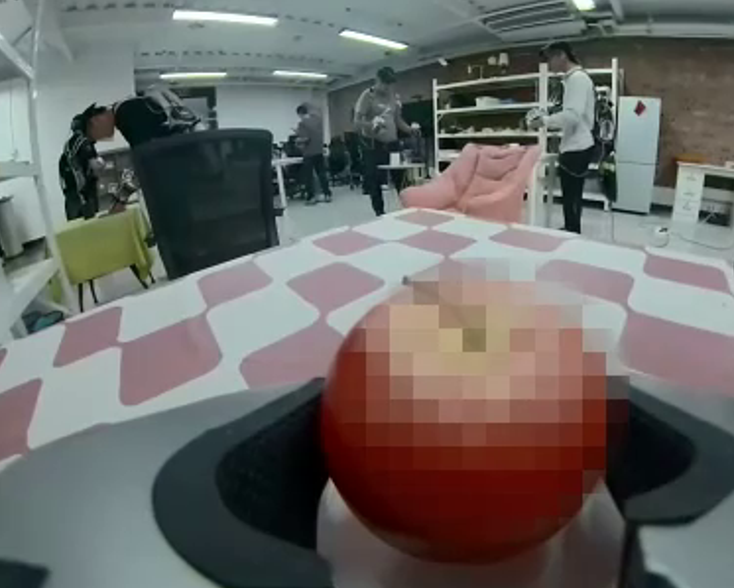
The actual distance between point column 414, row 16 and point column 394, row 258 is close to 495.9 centimeters.
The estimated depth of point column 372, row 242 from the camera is 37.6 centimeters.
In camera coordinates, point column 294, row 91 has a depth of 532.4 centimeters.
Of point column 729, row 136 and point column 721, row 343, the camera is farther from point column 729, row 136.
